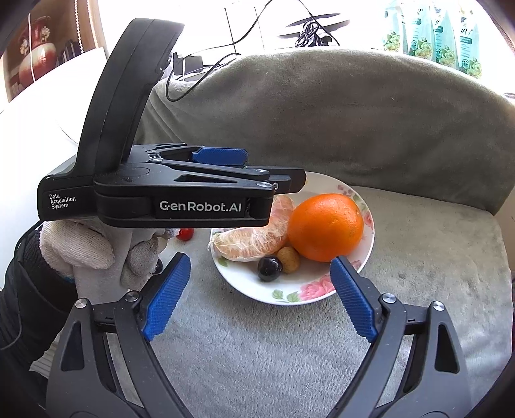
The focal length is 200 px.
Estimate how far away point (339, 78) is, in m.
0.179
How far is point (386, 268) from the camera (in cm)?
17.0
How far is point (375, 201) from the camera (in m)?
0.242
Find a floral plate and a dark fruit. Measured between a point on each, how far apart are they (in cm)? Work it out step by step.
Floral plate: pixel (308, 285), depth ≈ 16.4 cm
Dark fruit: pixel (269, 266), depth ≈ 17.1 cm
Gap across the image ≈ 3.9 cm
Depth gap = 17.1 - 16.4 = 0.7 cm
Distance = sqrt(gap across the image^2 + depth gap^2) = sqrt(3.9^2 + 0.7^2) = 4.0 cm
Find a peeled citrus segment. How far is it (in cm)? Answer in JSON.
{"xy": [238, 244], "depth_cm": 18.7}
